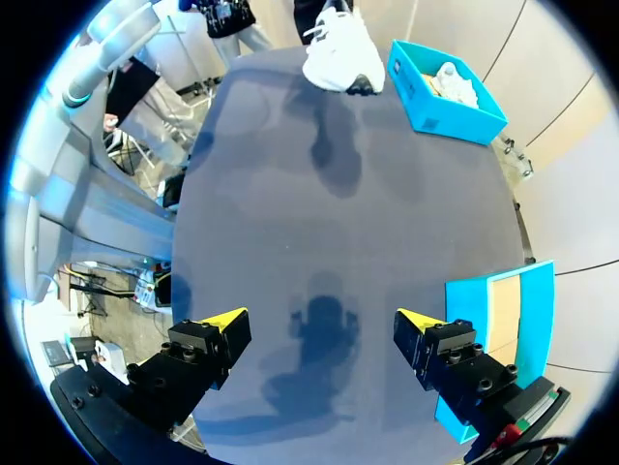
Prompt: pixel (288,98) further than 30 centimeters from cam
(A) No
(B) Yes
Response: B

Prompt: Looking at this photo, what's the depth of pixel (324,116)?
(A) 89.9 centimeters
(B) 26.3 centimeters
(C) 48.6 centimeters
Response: C

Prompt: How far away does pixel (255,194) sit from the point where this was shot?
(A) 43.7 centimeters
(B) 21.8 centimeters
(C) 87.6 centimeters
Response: A

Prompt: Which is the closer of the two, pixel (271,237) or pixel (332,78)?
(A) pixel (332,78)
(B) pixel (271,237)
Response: A

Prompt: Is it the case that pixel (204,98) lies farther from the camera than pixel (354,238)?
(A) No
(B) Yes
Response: B

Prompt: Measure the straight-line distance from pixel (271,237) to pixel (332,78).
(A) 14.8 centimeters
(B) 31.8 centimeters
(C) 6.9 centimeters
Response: B

